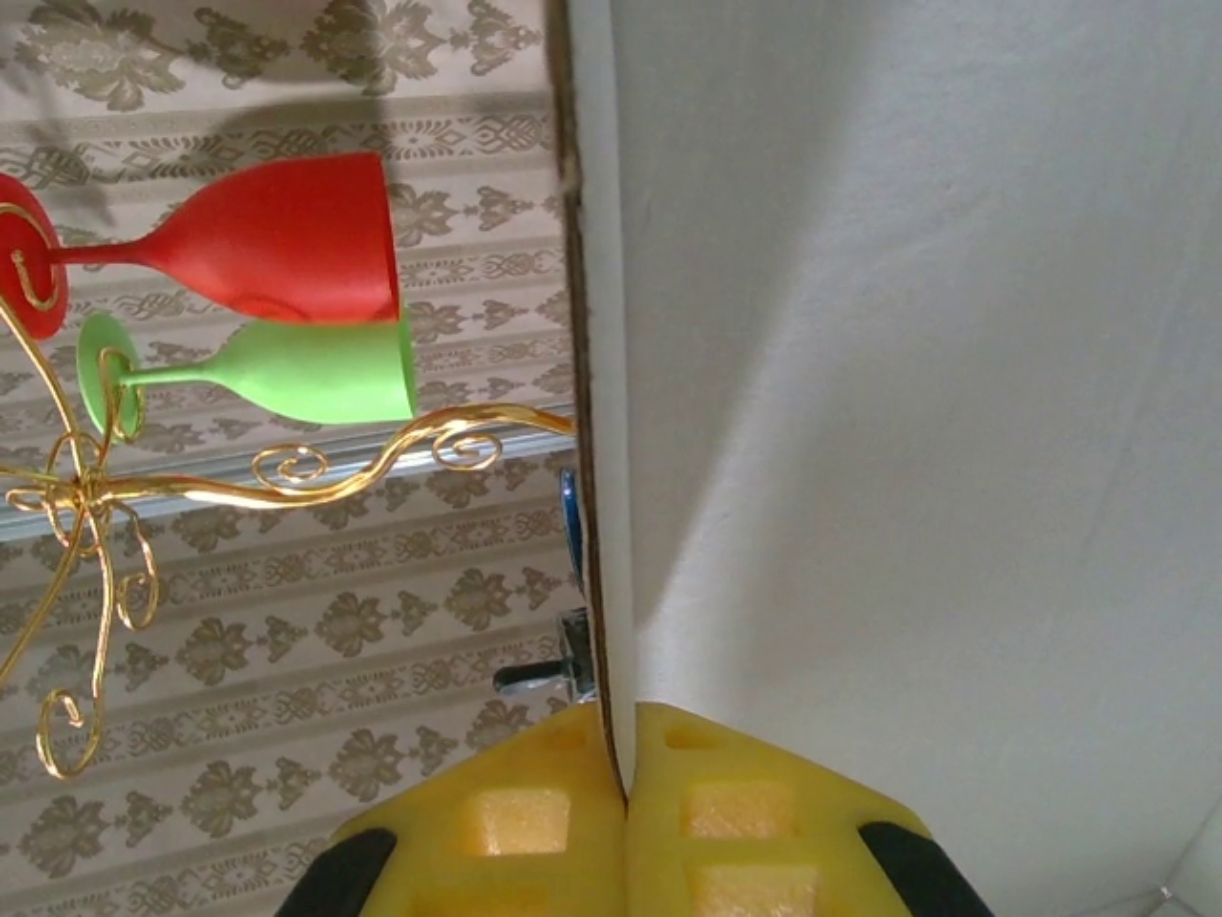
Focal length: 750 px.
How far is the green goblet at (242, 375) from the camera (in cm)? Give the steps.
True span ≈ 17.3 cm
Endpoints: (79, 376), (413, 374)
Apparent span = √((413 - 79)² + (376 - 374)²) = 334 px
Depth = focal length × true span / apparent span = 750 × 17.3 / 334 = 38.8 cm
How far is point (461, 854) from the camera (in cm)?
6.3
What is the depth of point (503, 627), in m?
0.80
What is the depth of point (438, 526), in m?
0.83
